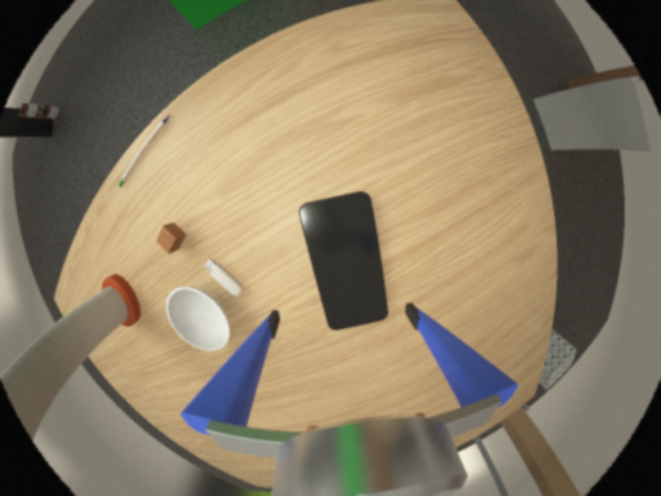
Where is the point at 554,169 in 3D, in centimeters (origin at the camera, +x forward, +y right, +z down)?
(100.7, 175.7, -61.3)

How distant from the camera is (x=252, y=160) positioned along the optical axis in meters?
0.206

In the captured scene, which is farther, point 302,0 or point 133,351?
point 302,0

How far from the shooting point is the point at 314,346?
0.268 meters

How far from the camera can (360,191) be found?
211 mm

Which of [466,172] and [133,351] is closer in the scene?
[466,172]

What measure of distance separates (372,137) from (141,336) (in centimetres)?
46.8

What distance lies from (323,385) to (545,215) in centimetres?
44.1

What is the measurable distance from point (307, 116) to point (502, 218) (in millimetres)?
270

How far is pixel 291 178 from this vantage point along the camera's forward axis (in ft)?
0.698

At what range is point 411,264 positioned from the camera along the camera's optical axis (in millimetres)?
241

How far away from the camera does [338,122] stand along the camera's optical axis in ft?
0.651

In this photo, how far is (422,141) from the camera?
20.4 centimetres

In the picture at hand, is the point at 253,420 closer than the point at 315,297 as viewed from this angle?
No

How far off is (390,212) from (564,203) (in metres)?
2.129

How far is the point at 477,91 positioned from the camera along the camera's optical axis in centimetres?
18.4

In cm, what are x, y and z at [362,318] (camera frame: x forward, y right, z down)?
(24.8, 3.7, 8.2)
